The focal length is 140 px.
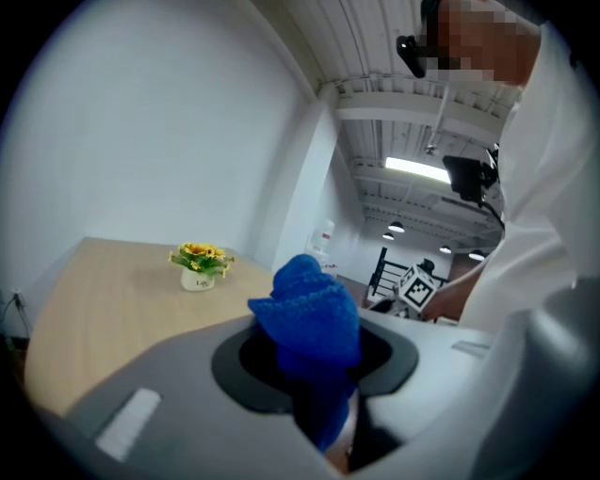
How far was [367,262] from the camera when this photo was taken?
4.458m

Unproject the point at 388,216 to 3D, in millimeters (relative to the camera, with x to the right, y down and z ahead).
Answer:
(2926, -756, 4201)

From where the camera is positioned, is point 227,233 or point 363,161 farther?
point 363,161

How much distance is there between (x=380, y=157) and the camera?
7.664ft

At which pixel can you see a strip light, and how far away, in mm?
[419,166], 1523 mm

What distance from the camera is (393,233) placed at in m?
4.197

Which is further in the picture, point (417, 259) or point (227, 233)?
point (417, 259)

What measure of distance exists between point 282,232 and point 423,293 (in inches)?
44.42

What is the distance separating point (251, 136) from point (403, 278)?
51.99 inches

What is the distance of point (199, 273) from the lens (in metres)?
0.445

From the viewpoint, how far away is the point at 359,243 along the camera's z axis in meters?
4.641

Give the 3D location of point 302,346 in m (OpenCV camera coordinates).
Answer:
(0.001, 0.059, 0.068)

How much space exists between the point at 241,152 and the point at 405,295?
1.267 m

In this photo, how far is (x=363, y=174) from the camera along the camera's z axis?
285.2cm

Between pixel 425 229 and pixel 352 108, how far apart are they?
4.421 m

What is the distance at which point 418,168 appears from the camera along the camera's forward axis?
156.0cm

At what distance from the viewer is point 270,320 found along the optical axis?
0.072m

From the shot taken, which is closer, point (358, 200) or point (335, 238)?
point (335, 238)
